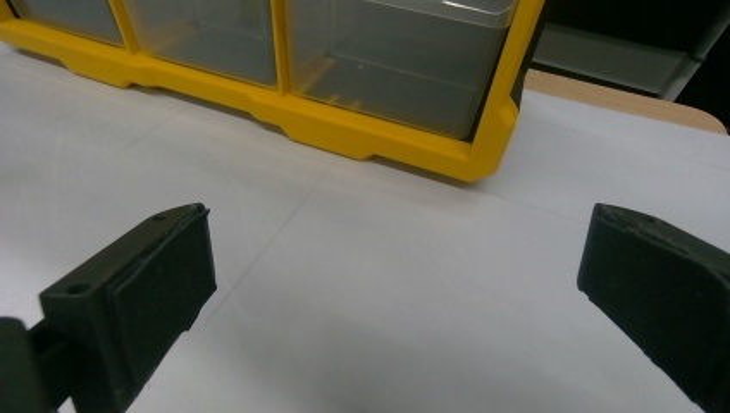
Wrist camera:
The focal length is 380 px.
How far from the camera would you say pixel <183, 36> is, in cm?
23.7 cm
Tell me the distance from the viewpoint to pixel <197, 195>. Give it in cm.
20.4 cm
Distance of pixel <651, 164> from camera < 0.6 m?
yes
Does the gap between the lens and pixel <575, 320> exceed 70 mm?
yes
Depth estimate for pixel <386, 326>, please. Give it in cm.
15.7 cm
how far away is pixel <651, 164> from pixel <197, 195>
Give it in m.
0.289 m
